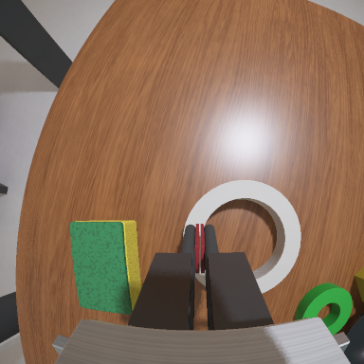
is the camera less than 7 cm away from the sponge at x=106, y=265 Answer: No
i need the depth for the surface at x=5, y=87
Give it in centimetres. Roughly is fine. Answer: About 148 cm from the camera.
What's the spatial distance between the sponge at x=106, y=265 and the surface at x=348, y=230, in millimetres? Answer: Close to 253 mm.
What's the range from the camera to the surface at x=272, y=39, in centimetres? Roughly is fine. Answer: It's roughly 22 cm from the lens.
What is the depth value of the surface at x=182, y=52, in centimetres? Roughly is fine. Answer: Maybe 23 cm.
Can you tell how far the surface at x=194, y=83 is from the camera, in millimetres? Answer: Roughly 224 mm.
